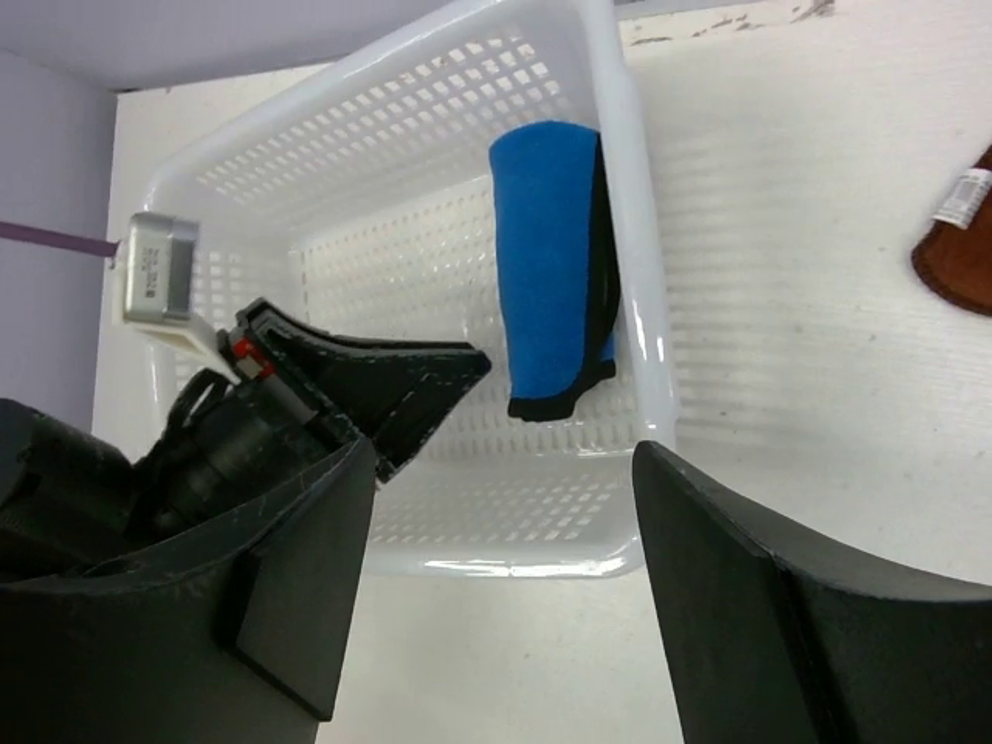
(1) If you read the photo like a line of Hebrew text, does the brown towel at (952, 259) come before or after the middle?
A. before B. after
Solution: A.
(2) If the brown towel at (952, 259) were pushed to the right in the image, would it end up nearer the photo's centre?
A. no B. yes
Solution: A.
